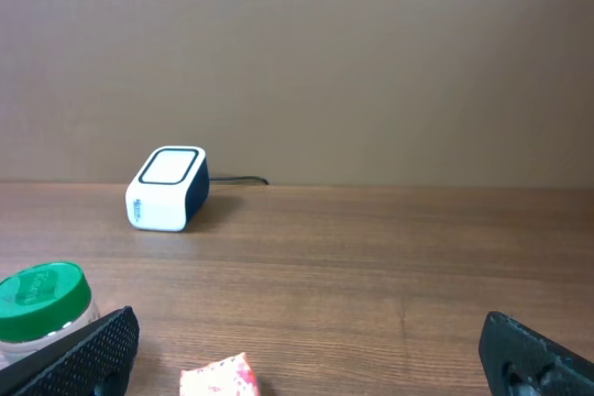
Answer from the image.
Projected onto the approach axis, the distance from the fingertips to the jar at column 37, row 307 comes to 4.8 inches.
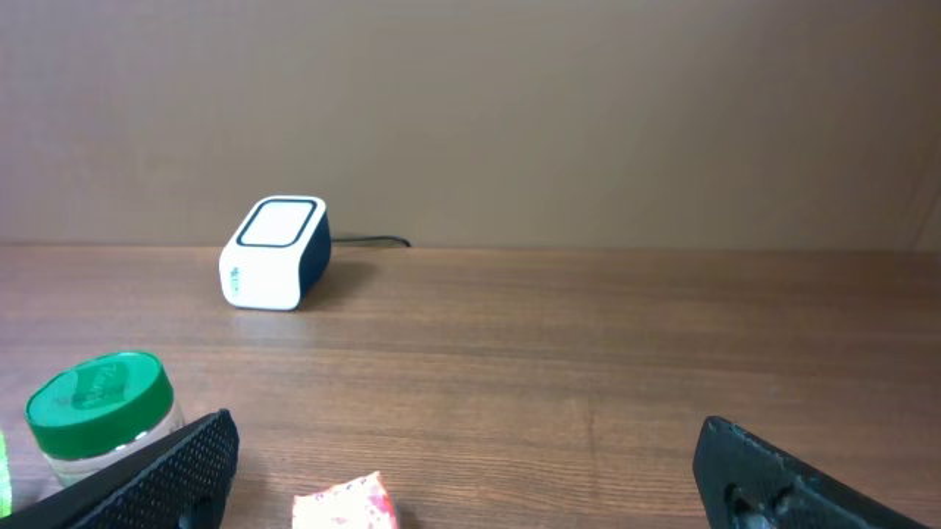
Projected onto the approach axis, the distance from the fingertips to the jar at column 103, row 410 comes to 4.8 inches.
